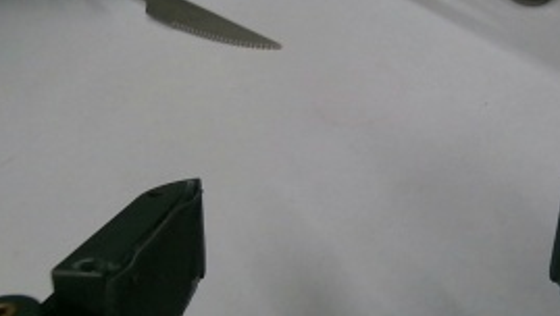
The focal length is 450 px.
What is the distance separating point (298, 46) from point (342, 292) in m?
0.130

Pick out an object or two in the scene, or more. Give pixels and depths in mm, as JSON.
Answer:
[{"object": "knife", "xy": [192, 21], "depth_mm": 263}]

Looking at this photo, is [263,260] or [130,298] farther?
[263,260]

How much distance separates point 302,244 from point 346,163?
0.036 m

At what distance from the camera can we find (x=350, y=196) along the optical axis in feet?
0.516

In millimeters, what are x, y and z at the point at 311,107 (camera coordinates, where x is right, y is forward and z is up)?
(14, 193, 22)

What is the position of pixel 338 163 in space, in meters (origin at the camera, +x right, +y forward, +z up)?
(0.022, 0.169, -0.002)

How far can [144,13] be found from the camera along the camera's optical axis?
0.285 m

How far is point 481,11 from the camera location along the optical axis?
0.205m

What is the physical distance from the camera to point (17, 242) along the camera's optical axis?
0.612 feet

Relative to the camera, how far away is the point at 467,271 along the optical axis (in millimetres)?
128

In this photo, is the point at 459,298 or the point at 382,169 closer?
the point at 459,298

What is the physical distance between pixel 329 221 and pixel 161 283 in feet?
0.280

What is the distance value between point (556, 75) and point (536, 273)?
0.087 metres

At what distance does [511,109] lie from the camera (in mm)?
162

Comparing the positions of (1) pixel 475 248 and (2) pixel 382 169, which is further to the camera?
(2) pixel 382 169

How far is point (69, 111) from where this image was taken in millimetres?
237

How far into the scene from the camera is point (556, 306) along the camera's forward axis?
0.114 meters
